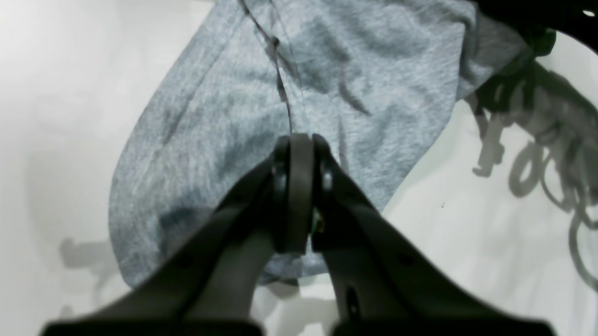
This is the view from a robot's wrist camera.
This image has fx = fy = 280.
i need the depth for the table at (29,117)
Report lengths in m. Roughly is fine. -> 0.14 m.
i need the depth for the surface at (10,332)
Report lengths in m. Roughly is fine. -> 0.12 m.
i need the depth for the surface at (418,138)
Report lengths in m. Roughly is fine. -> 0.18 m.
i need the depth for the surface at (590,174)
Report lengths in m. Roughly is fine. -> 0.22 m.
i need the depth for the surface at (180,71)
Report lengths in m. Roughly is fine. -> 0.16 m.
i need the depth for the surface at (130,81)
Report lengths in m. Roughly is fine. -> 0.15 m.
